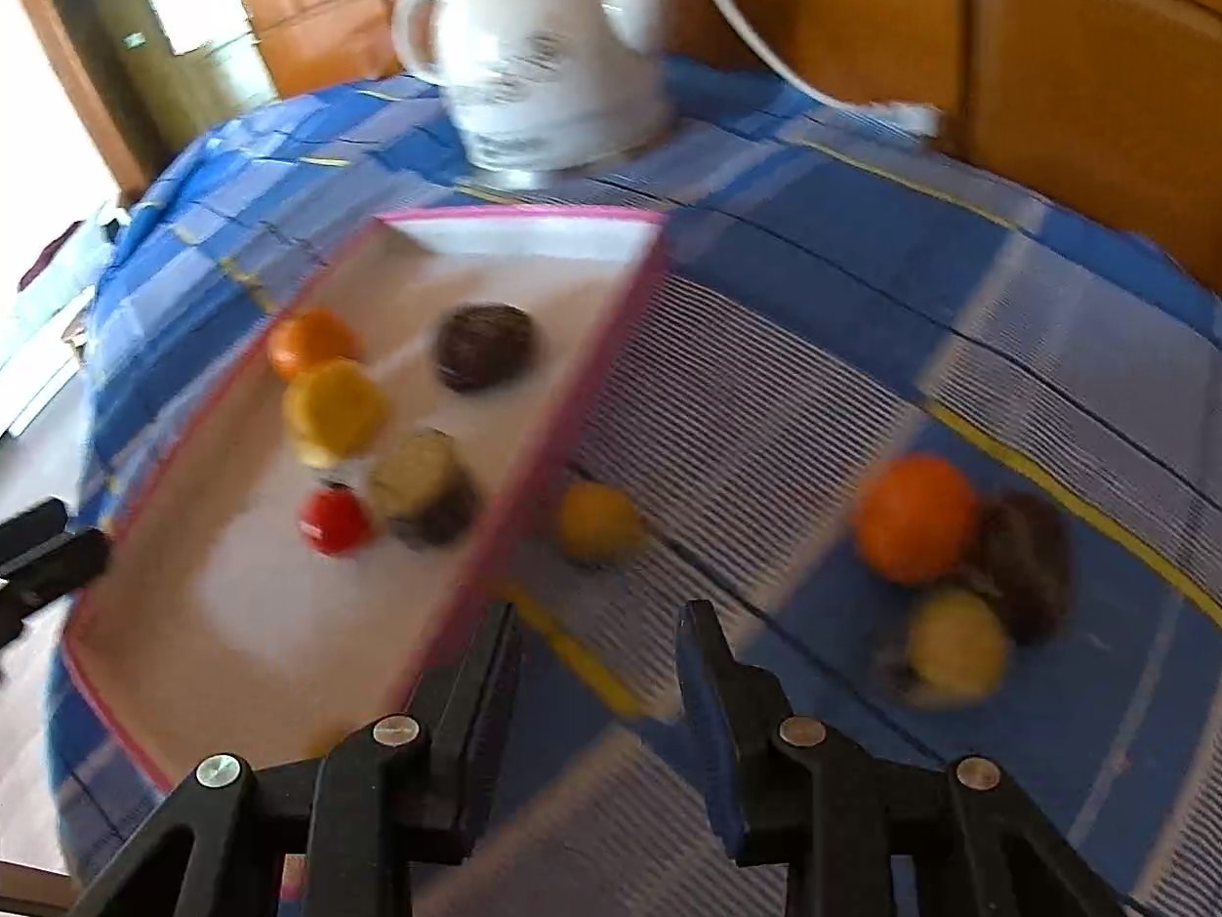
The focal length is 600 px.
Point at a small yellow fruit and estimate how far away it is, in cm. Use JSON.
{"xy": [601, 522], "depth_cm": 18.2}
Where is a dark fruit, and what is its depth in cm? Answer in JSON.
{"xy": [1028, 566], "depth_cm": 12.8}
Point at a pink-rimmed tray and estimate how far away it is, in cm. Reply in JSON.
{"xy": [582, 400], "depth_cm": 21.5}
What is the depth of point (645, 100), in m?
0.338
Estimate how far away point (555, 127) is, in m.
0.329
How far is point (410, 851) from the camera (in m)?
0.062
